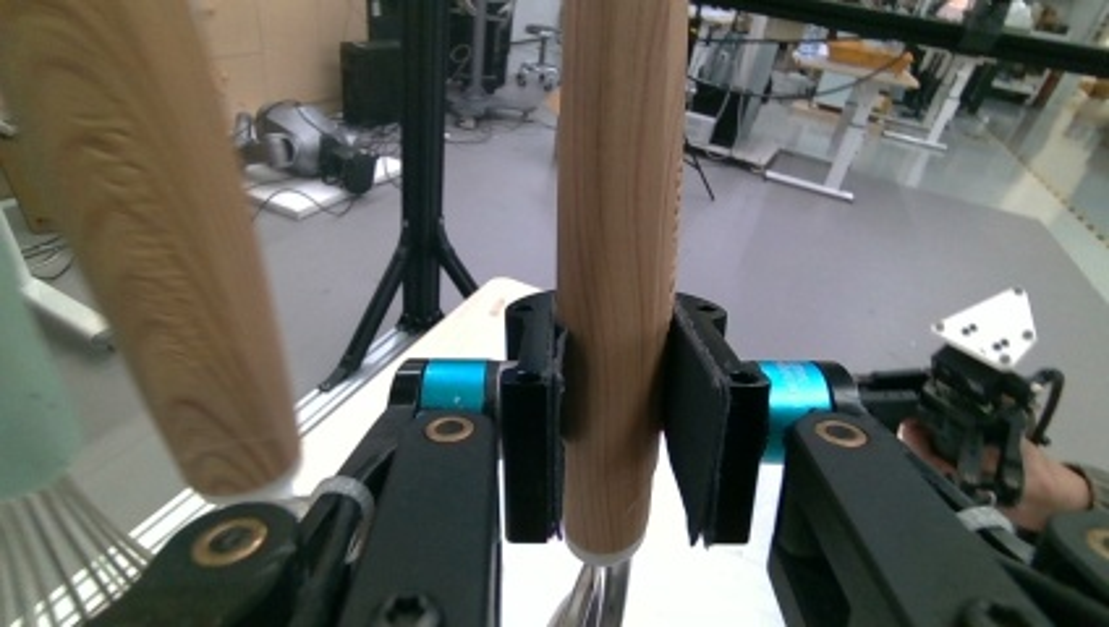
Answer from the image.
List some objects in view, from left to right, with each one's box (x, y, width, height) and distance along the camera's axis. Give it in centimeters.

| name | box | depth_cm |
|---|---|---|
| white standing desk | [0, 201, 112, 146] | 141.7 |
| white standing desk | [133, 280, 649, 347] | 42.9 |
| black tripod stand | [319, 0, 157, 392] | 150.2 |
| white standing desk | [766, 55, 152, 146] | 317.7 |

